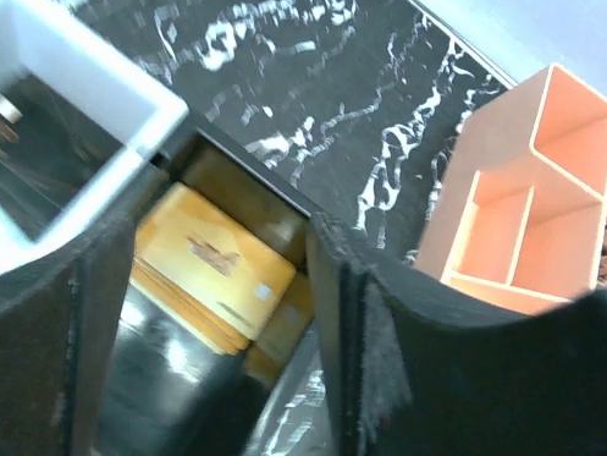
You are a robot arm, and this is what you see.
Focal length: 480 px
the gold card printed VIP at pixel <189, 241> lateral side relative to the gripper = left
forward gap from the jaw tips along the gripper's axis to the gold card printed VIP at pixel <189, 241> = 7 centimeters
